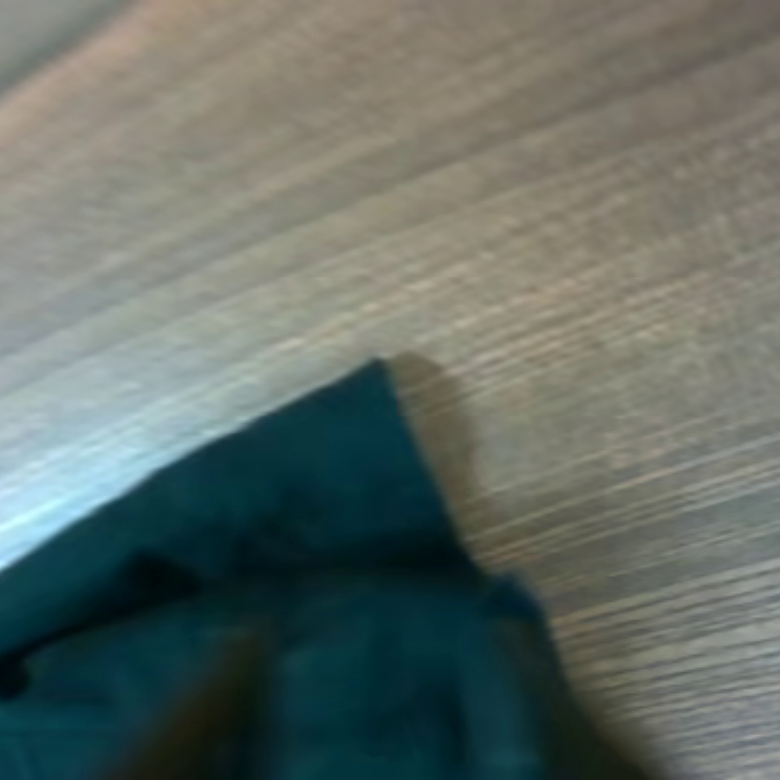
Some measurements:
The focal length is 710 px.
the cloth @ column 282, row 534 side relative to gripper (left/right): left
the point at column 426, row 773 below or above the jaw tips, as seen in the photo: below
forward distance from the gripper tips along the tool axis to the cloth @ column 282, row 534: 9.1 centimeters
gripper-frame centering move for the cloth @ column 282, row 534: left 3.1 centimeters, then down 4.9 centimeters
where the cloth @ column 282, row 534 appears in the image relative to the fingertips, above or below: above
